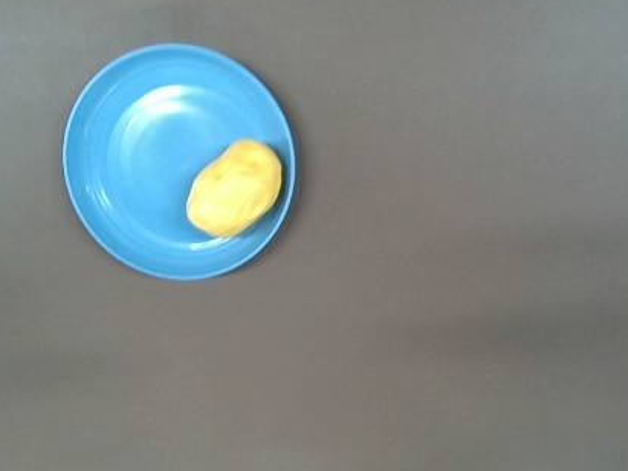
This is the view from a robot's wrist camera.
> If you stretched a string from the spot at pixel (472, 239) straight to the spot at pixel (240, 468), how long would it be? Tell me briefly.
Around 12.9 inches, point to point.
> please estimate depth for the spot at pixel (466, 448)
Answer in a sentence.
The camera is 23.1 inches from the spot at pixel (466, 448).
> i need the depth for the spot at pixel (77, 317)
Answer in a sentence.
The depth is 22.1 inches.
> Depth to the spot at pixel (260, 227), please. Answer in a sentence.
That's 20.8 inches.
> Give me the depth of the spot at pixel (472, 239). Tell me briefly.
Around 21.5 inches.
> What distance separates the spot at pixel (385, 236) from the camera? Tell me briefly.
Roughly 21.5 inches.
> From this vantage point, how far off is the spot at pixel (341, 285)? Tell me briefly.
Maybe 21.8 inches.
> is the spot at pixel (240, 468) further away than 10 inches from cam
yes
